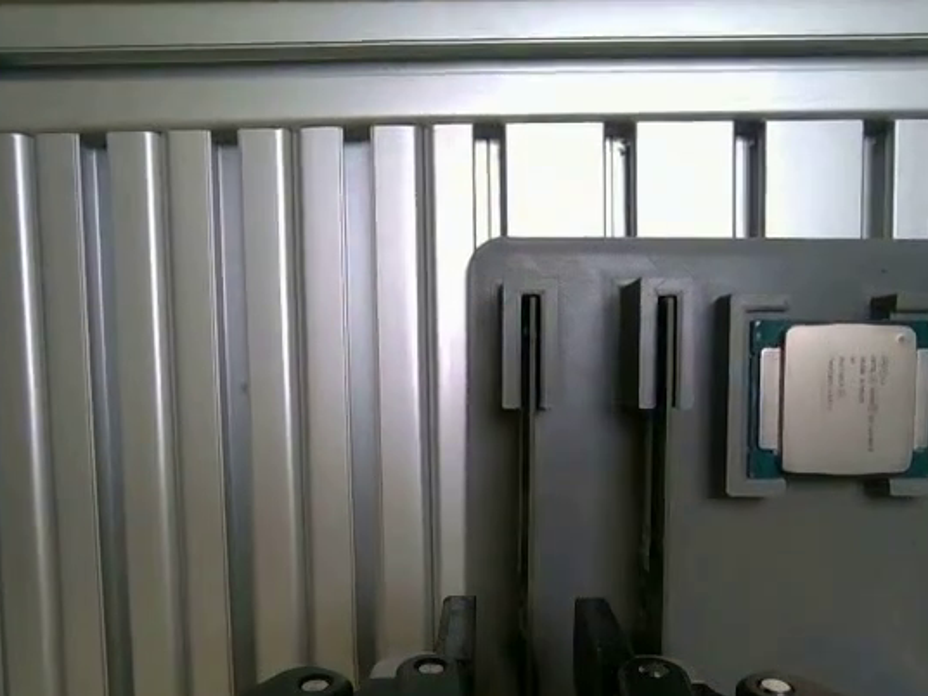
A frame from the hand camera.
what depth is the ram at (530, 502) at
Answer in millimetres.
202 mm
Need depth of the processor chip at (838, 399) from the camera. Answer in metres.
0.189 m
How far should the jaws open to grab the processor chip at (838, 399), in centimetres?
3.8 cm
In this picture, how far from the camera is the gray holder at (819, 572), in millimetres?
205 mm
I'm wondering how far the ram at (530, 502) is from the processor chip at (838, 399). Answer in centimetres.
9.1 cm
